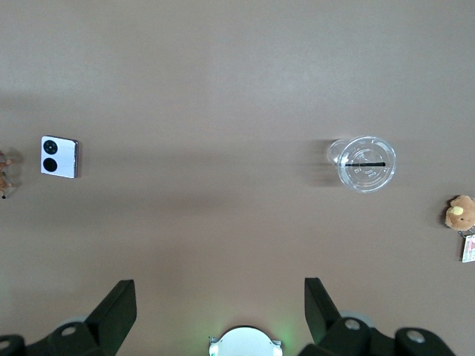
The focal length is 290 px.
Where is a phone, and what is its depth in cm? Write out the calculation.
Pixel: (60, 151)
Edges: (58, 175), (60, 137)
Size in the image = √((60 − 58)² + (175 − 137)²) = 38 px
Real size ≈ 8.6 cm
Distance from the camera = focal length × real size / size in the image = 290 × 8.6 / 38 = 65.6 cm
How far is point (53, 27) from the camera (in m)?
0.58
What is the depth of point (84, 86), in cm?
60.6
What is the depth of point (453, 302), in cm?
69.6
